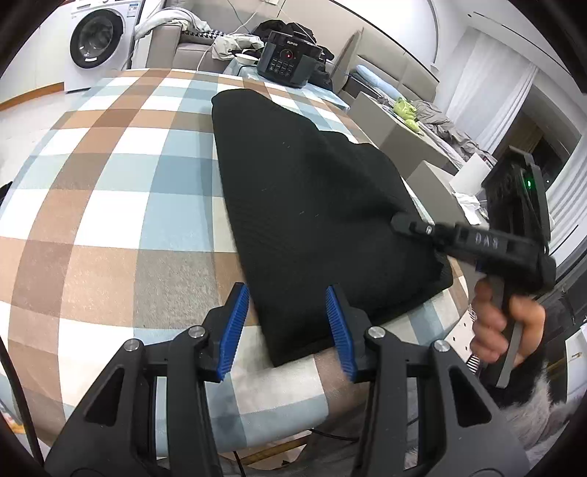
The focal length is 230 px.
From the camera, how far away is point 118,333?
110 millimetres

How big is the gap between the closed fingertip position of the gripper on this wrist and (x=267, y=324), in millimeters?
44

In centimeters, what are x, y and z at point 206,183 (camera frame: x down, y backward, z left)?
(-5.0, -22.6, 8.6)

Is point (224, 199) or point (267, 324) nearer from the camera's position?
point (267, 324)

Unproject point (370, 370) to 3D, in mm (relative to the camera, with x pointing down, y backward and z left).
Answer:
(48, -63, -28)

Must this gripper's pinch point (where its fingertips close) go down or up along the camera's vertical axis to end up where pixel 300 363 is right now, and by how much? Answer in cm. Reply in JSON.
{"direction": "down", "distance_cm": 6.6}

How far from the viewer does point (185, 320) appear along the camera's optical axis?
5.48 inches

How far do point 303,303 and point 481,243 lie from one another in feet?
0.471

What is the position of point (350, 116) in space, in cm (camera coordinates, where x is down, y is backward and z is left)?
(-59.5, -104.7, -32.7)

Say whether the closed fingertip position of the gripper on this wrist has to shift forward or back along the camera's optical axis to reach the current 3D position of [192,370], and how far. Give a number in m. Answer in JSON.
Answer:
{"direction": "back", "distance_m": 0.073}

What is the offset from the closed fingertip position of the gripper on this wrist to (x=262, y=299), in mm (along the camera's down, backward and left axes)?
(17, -34, 19)

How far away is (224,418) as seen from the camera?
0.105m

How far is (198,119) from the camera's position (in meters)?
0.300

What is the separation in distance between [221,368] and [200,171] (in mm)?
217

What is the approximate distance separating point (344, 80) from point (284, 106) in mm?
2577

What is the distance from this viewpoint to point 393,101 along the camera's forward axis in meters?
1.959

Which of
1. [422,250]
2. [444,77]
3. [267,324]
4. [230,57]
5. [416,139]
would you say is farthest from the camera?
[444,77]

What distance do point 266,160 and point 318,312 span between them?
163mm

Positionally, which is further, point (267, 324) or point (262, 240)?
point (262, 240)

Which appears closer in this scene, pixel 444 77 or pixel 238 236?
pixel 238 236

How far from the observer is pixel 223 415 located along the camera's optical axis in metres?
0.106

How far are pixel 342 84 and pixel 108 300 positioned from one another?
10.052 ft

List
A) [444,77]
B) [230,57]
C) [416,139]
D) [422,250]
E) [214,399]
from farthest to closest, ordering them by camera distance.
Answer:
[444,77] → [230,57] → [416,139] → [422,250] → [214,399]

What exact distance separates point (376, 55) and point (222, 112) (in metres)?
3.296

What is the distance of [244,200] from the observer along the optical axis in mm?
207

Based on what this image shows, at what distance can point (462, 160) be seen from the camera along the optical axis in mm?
1425

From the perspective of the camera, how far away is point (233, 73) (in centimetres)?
107.8
